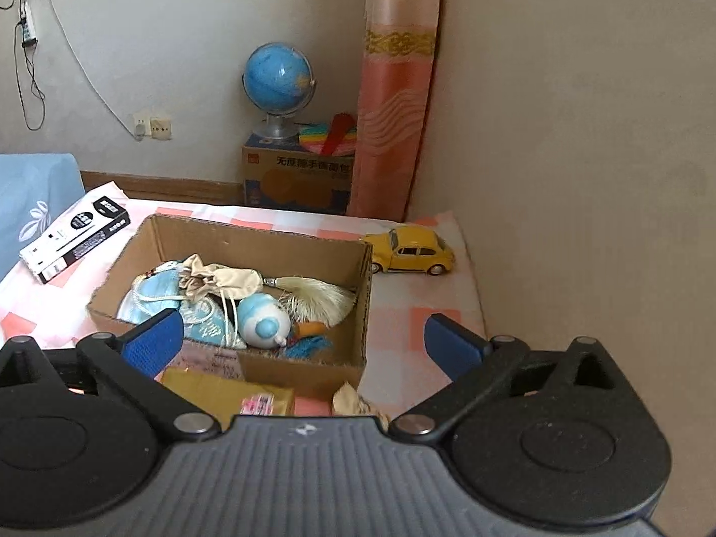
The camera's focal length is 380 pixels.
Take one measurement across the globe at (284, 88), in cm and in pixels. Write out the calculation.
Real span: about 19.3 cm
Opposite edges: (249, 98), (315, 81)
Apparent span = sqrt((315 - 249)^2 + (98 - 81)^2) = 68 px
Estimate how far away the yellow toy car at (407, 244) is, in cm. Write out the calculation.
Real span: about 5.1 cm
Opposite edges: (407, 270), (408, 225)
Apparent span = sqrt((408 - 407)^2 + (270 - 225)^2) = 45 px
Depth = focal length * real span / apparent span = 380 * 5.1 / 45 = 43.1 cm
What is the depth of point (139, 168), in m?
1.44
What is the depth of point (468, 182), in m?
0.48
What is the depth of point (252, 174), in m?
1.11
